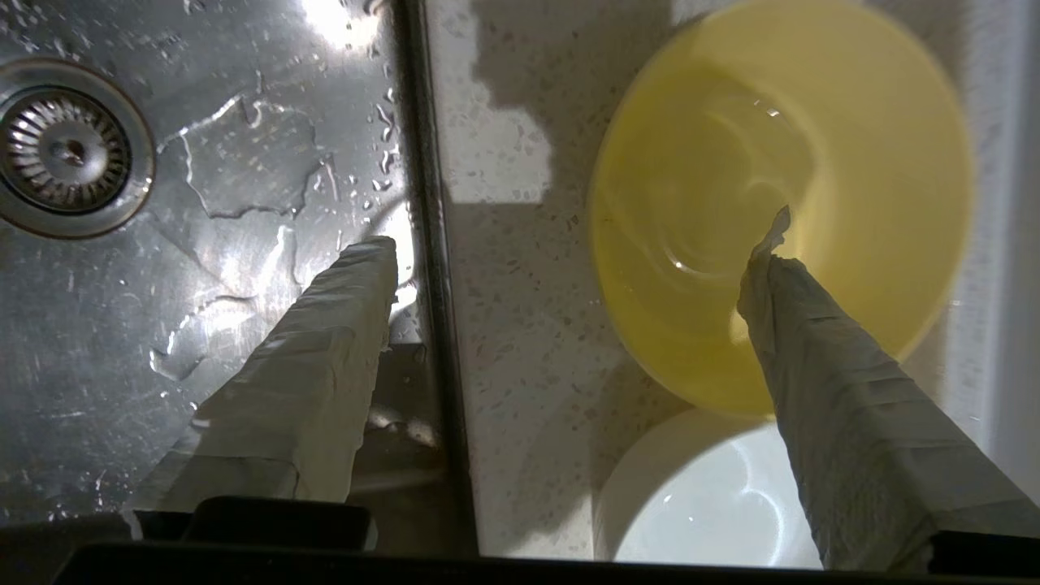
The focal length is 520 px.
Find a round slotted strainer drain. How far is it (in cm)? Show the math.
Location: (77, 155)
Edge pixels: (77, 66), (77, 237)
Span in pixels = 237 - 66 = 171 px
Real span ≈ 11.5 cm
Depth = focal length * real span / span in pixels = 520 * 11.5 / 171 = 35.0 cm
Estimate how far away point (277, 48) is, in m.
0.358
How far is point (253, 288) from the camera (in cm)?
37.5
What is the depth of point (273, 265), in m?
0.375
